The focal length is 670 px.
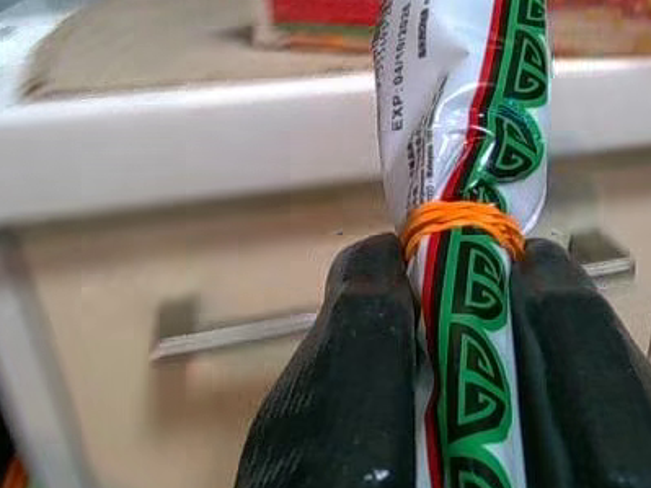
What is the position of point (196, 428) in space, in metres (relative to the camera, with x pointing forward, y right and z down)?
(0.301, -0.055, 0.080)

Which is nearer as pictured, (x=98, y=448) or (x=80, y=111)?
(x=80, y=111)

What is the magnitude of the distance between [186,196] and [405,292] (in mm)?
171

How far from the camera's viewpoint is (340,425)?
6.0 centimetres

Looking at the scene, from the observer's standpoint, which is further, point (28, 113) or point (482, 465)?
point (28, 113)

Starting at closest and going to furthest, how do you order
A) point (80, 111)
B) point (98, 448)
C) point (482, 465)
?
point (482, 465) → point (80, 111) → point (98, 448)

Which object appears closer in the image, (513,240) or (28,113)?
(513,240)

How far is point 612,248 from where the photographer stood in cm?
29.6

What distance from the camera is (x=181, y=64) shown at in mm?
269

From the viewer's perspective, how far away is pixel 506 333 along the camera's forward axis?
0.071m

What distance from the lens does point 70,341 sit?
0.877ft

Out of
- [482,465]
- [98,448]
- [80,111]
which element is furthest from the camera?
[98,448]

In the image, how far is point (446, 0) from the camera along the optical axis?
0.341 feet

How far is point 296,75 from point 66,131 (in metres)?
0.078

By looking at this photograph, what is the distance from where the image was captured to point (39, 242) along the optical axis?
240 millimetres

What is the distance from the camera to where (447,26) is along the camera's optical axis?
0.334 ft

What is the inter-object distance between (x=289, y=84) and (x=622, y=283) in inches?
7.39

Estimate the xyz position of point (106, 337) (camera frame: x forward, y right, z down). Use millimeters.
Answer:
(269, -84, 36)

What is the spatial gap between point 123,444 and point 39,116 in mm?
148

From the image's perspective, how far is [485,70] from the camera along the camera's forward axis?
0.316 ft

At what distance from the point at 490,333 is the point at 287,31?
0.214 m

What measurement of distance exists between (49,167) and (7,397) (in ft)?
0.345

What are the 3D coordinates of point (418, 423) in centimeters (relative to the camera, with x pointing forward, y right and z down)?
(7.2, 1.0, 1.9)
